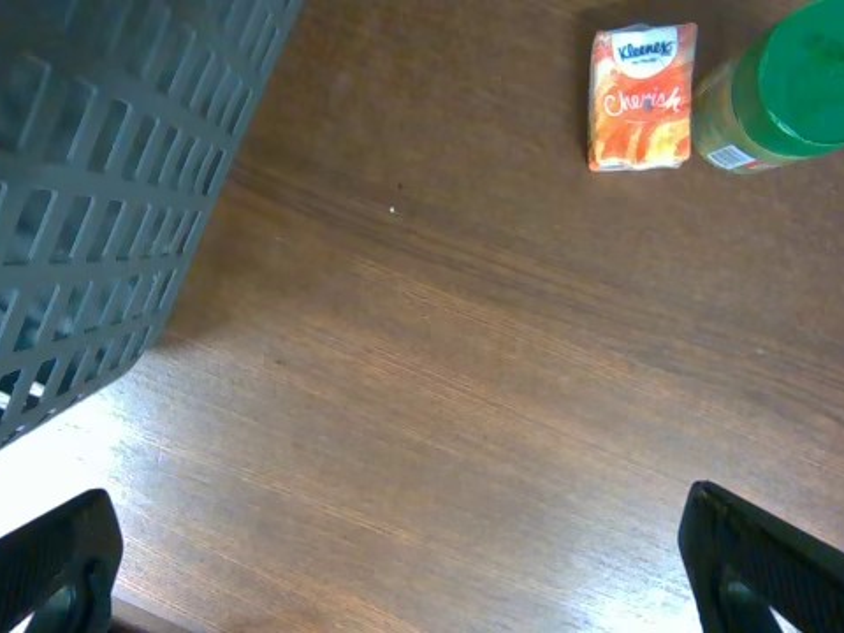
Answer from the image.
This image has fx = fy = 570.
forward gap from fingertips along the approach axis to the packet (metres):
0.276
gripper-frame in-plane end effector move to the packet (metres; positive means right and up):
(0.133, 0.063)
